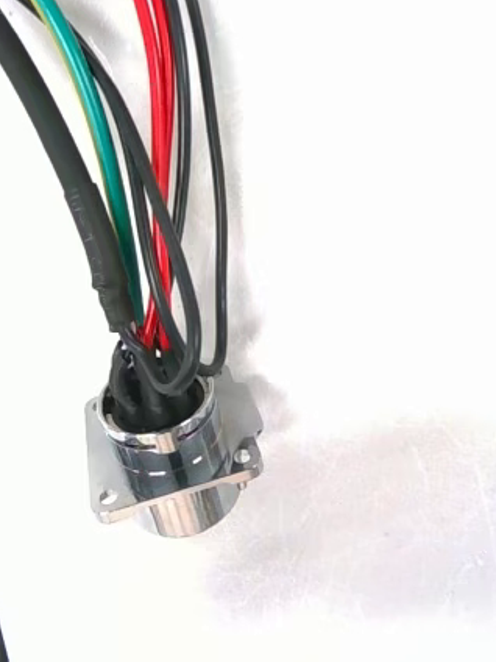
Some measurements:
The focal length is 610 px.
Prompt: At what distance from the camera does the round metal socket seen at [178, 459] appear in millimeters? Number only.
Response: 109

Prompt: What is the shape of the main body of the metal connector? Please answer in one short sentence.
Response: The main body of the connector is cylindrical.

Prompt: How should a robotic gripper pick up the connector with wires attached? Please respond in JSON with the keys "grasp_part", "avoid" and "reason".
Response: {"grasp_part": "the rigid metal body or flange of the connector", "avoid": "pulling on or pinching the attached wires", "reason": "The metal housing is rigid, whereas pulling on the wires could strain or damage their connections."}

Prompt: Find the depth of the spot at pixel [14, 66]. (Unit: millimeters) Number only.
Response: 90

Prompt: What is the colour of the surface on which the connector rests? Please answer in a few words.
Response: White to pale grey.

Prompt: the depth at the spot at pixel [201, 30] in millimeters? Number only.
Response: 109

